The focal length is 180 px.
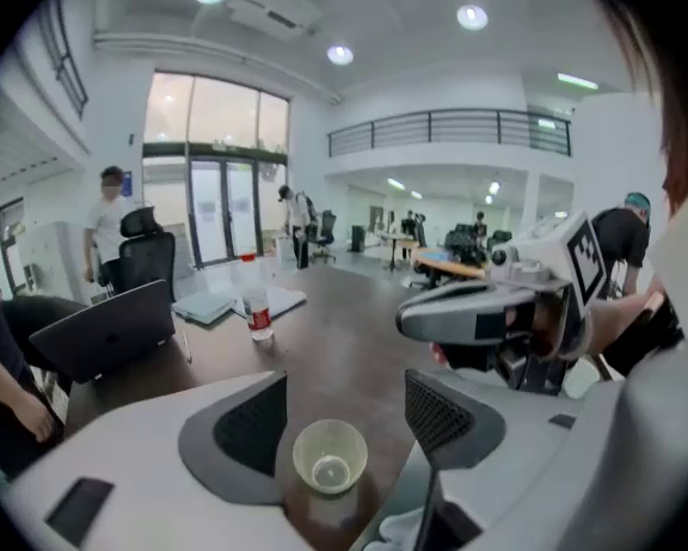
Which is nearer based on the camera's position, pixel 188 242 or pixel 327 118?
pixel 188 242

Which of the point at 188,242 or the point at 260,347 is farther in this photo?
the point at 188,242

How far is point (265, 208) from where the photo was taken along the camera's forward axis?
13.880ft

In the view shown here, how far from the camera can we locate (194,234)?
10.212 ft

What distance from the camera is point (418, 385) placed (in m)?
0.091

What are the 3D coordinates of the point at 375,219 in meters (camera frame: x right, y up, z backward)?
(1.090, 1.954, -6.083)

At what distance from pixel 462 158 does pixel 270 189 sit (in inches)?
177.60

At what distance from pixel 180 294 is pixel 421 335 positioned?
3431 millimetres

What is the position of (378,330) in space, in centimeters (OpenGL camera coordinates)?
(10.0, -16.1, -51.0)

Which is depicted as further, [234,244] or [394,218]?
[394,218]

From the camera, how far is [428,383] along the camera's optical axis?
86 mm

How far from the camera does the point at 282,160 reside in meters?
4.202

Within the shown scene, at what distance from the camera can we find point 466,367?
0.153 meters

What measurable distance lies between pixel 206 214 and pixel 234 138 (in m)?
1.837

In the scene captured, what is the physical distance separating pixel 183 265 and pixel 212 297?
11.540ft

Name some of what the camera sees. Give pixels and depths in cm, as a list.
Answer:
- railed balcony (450,129): 297.7 cm

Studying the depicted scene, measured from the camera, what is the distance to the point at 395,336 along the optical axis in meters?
0.483

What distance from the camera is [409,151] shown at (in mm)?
3664
